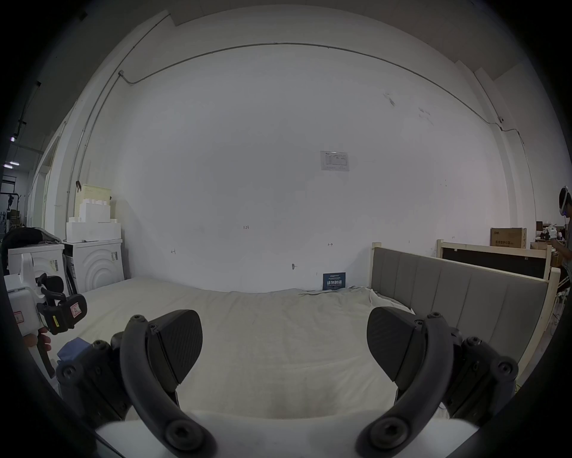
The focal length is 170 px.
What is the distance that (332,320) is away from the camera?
2.274 ft

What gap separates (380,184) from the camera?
1.202m

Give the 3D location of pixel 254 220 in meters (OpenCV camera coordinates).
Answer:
(-0.226, -0.065, 1.191)

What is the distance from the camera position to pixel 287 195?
3.919 feet

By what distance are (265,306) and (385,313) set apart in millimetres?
910

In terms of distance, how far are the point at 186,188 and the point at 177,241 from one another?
433 millimetres

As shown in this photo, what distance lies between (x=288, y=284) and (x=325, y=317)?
18.89 inches

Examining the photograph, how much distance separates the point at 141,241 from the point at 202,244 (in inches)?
27.08

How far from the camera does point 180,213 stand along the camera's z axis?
3.891ft

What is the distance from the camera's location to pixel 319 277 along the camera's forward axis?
119.4 cm

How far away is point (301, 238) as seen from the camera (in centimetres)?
119.6

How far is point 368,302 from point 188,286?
1289mm

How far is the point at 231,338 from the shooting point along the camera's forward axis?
1.842 feet

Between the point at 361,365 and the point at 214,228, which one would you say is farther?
the point at 214,228

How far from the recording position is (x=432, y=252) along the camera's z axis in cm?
120.6

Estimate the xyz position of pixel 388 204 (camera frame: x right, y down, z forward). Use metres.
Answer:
(0.828, -0.206, 1.202)

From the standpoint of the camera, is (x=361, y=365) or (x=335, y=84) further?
(x=335, y=84)

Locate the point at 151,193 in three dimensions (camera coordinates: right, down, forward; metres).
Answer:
(-1.205, -0.321, 1.183)

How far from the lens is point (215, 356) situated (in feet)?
1.445

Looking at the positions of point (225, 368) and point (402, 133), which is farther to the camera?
point (402, 133)

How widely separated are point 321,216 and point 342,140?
653 millimetres
